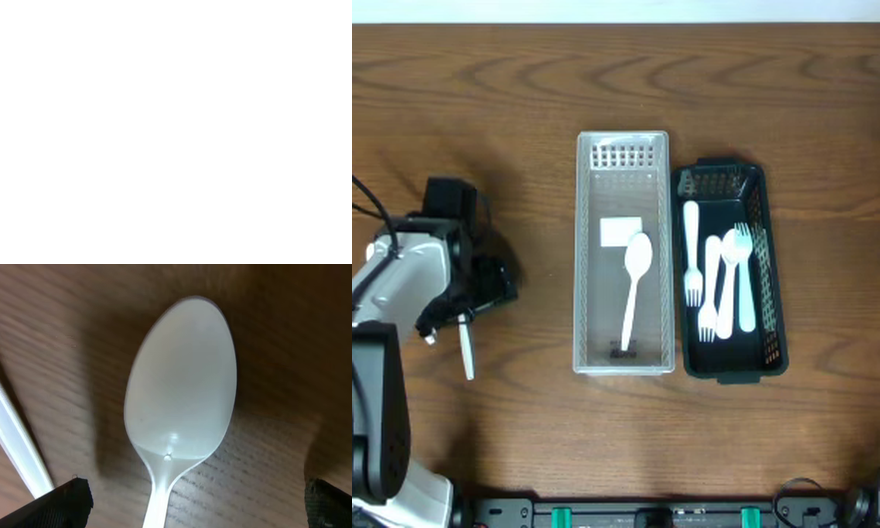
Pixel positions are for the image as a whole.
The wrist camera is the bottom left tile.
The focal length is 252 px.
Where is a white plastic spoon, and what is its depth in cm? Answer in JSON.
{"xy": [181, 392], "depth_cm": 8.9}
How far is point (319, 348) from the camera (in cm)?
8.1
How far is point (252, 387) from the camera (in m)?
0.09
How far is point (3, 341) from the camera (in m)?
0.09
